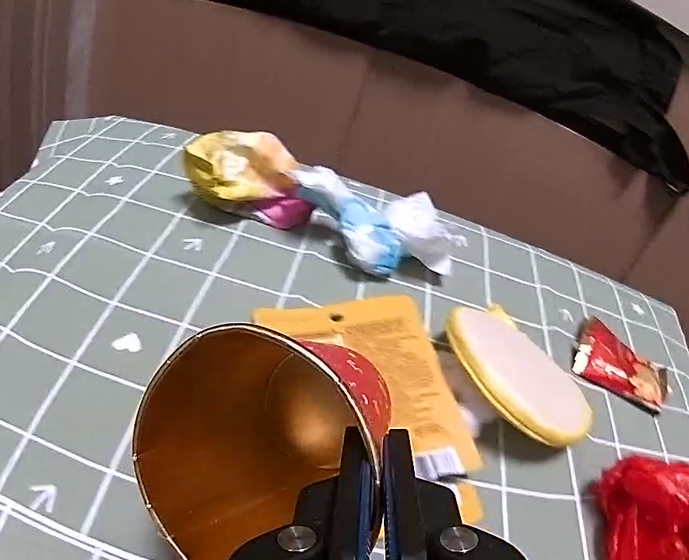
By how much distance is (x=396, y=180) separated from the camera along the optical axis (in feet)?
2.186

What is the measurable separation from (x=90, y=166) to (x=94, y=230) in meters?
0.099

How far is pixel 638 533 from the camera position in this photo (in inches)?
7.52

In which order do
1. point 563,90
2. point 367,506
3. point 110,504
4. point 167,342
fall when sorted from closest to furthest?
point 367,506 < point 110,504 < point 167,342 < point 563,90

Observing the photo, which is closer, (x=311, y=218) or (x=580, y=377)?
(x=580, y=377)

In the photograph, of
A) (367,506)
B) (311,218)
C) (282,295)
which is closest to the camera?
(367,506)

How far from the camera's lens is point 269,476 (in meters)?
0.139

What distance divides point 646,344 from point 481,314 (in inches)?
8.30

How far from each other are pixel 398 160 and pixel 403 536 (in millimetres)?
617

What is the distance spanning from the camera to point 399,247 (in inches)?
12.79

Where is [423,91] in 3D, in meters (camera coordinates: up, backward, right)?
(0.244, -0.591, 0.098)

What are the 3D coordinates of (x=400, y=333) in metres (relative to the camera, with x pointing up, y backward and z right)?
(-0.031, -0.280, 0.032)

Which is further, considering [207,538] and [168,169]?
[168,169]

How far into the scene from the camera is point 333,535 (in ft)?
0.246

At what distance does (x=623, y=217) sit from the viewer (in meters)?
0.575

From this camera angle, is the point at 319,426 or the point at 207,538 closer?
the point at 207,538

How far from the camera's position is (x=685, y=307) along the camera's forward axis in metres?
0.596

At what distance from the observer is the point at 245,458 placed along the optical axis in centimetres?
13.7

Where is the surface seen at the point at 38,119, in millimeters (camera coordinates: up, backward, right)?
(276, -674, -515)

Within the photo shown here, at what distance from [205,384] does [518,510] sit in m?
0.185

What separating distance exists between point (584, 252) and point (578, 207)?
6.7cm

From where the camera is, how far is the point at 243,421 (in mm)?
140

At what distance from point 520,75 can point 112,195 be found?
46.5cm
